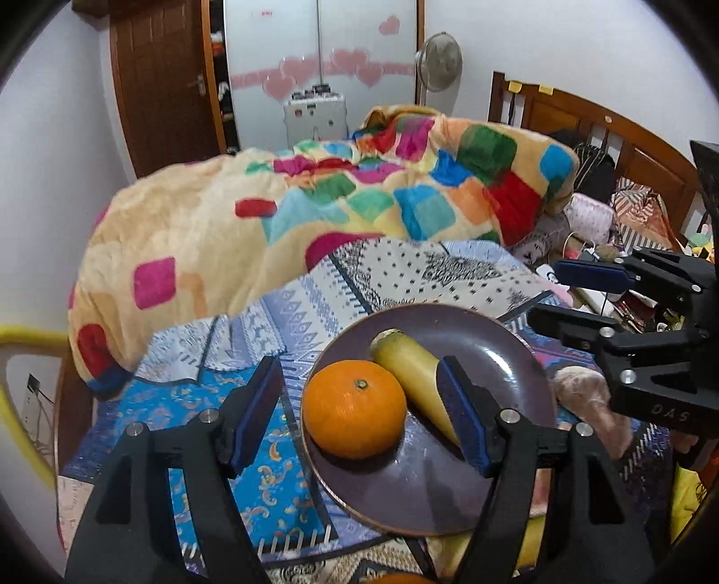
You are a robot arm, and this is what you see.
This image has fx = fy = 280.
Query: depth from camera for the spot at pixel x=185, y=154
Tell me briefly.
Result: Along the camera's viewing axis, the spot at pixel x=185, y=154 is 1838 mm out.
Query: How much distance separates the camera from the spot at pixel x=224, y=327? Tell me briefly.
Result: The spot at pixel x=224, y=327 is at a depth of 339 mm.
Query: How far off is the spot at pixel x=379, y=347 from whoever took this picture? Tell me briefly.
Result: The spot at pixel x=379, y=347 lies at roughly 210 mm from the camera.
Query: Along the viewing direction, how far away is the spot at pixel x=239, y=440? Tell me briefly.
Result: In this image, the depth of the spot at pixel x=239, y=440 is roughly 65 mm.
